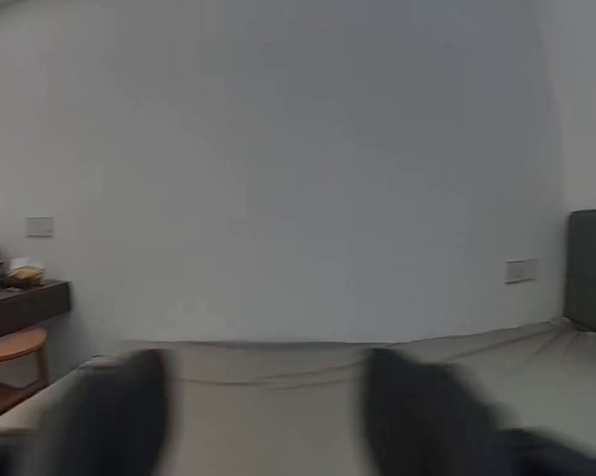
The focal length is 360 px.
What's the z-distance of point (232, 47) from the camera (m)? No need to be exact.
Roughly 1.3 meters.
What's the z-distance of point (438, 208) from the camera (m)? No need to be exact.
Roughly 1.4 meters.
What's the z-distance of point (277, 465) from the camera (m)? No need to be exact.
Roughly 0.7 meters.
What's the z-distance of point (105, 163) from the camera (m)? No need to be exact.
Roughly 1.4 meters.
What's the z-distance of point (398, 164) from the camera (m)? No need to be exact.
Roughly 1.4 meters.
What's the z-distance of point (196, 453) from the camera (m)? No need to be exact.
Roughly 0.7 meters.
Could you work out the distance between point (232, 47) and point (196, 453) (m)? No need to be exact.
Roughly 1.5 meters.
